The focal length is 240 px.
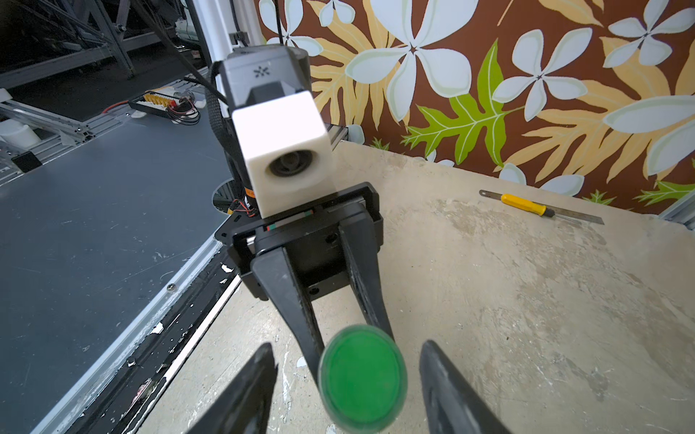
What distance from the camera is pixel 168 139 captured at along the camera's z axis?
1.866 ft

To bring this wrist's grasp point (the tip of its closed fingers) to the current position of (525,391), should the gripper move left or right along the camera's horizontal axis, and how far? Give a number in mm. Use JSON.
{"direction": "right", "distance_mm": 203}

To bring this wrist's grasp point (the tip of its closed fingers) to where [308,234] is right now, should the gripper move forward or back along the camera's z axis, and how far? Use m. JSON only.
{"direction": "forward", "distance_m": 0.050}

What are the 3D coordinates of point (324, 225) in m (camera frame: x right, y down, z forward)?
(-0.013, 0.005, 0.147)

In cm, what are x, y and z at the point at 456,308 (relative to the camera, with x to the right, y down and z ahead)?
(15.3, 11.8, 33.7)

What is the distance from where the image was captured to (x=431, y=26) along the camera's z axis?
0.440 m

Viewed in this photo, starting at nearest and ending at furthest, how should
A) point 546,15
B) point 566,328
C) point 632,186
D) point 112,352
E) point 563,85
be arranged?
point 112,352 → point 566,328 → point 546,15 → point 563,85 → point 632,186

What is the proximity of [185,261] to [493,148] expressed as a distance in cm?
63.4

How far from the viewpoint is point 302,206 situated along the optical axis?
160 mm

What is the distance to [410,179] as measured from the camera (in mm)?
517

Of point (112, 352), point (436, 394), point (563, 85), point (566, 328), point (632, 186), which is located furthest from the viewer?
point (632, 186)

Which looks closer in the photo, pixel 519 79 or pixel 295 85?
pixel 295 85

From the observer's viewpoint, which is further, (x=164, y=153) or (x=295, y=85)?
(x=164, y=153)

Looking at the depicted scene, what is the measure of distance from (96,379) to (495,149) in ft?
2.417

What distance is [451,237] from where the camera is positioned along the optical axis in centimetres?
41.9

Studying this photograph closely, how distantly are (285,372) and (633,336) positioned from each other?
0.455 metres

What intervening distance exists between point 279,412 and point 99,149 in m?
0.637

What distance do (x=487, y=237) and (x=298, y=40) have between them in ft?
1.770

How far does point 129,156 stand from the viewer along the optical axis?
0.521m

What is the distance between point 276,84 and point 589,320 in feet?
1.545

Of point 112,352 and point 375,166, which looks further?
point 375,166

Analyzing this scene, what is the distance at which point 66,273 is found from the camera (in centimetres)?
34.5

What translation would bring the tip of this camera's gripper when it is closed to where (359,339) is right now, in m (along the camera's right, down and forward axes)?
(0.005, -0.005, 0.002)

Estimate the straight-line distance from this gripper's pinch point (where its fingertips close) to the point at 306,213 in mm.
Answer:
85

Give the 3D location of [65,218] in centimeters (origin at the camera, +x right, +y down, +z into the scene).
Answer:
(-47.0, 0.2, 40.7)

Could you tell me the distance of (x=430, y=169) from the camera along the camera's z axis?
1.780ft

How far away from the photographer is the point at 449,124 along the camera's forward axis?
21.34 inches
